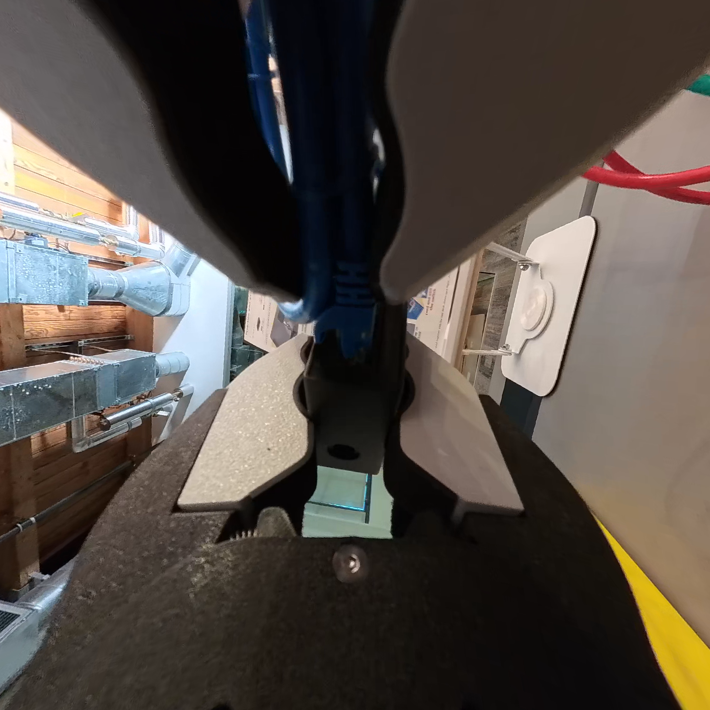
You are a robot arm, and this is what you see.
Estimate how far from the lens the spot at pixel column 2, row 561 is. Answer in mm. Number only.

2018

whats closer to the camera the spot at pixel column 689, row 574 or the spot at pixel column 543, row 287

spot at pixel column 689, row 574

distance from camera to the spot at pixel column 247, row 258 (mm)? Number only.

43

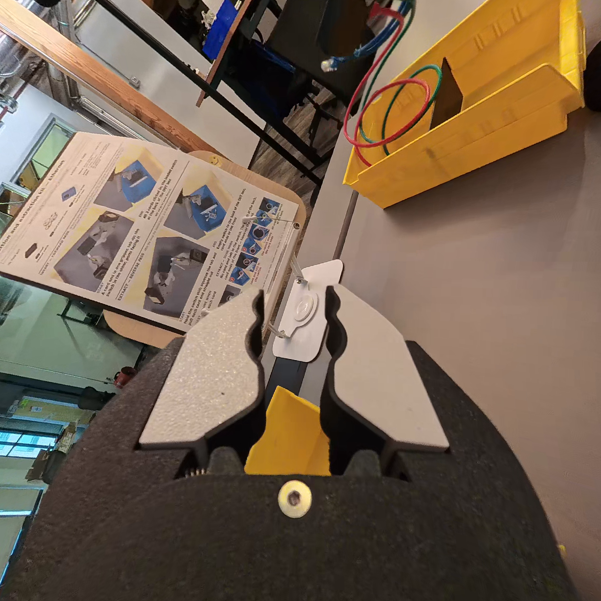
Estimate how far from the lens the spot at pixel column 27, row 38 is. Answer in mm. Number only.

2115

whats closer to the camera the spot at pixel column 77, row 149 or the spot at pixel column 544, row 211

spot at pixel column 544, row 211

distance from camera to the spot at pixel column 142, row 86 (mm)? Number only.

4329

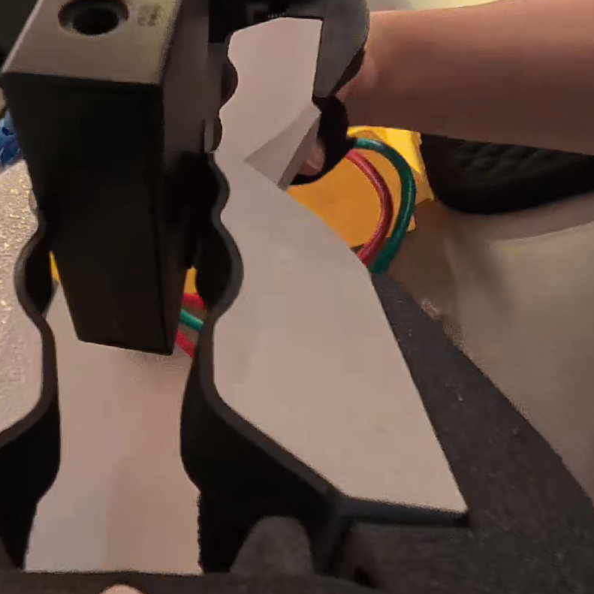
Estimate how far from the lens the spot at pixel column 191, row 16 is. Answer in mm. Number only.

97

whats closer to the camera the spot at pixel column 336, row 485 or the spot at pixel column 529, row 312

spot at pixel column 336, row 485

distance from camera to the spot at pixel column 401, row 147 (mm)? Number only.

415

